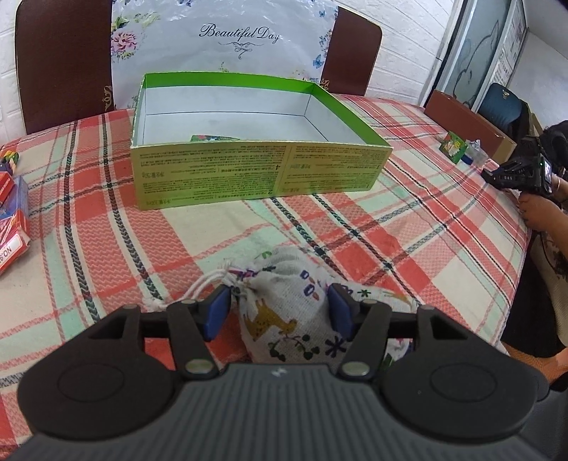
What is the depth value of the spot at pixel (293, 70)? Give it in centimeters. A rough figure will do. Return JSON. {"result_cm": 52}
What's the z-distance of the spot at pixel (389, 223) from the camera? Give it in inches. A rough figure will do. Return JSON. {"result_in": 11}
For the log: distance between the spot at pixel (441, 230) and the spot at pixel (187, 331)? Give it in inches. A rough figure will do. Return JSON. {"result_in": 13}
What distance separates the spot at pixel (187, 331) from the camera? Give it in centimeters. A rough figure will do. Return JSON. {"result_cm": 8}
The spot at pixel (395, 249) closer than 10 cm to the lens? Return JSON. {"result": false}
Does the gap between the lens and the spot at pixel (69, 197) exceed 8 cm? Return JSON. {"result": true}
